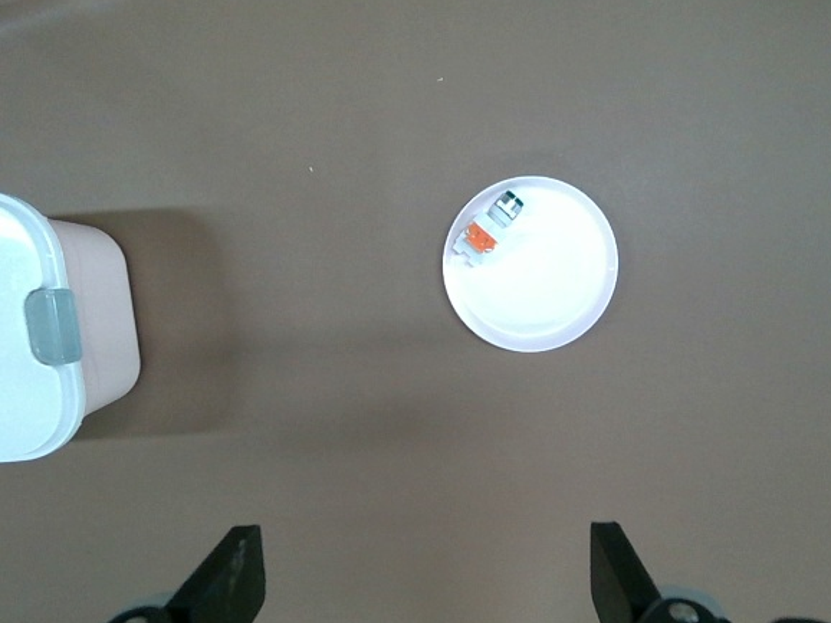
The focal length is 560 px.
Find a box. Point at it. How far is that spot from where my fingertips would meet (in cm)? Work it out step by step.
Where the fingertips would meet: at (426, 534), depth ≈ 16.4 cm
Box: at (45, 331), depth ≈ 47.5 cm
Ahead = object depth − fingertip depth = 47.5 − 16.4 = 31.1 cm
Right of the fingertips ≈ -34.9 cm
Down from the fingertips ≈ -6.0 cm
Distance = √(ahead² + right² + down²) = √(31.1² + (-34.9)² + (-6.0)²) = 47.1 cm
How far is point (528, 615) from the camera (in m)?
0.66
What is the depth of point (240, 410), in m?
0.64
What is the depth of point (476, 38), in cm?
57.6
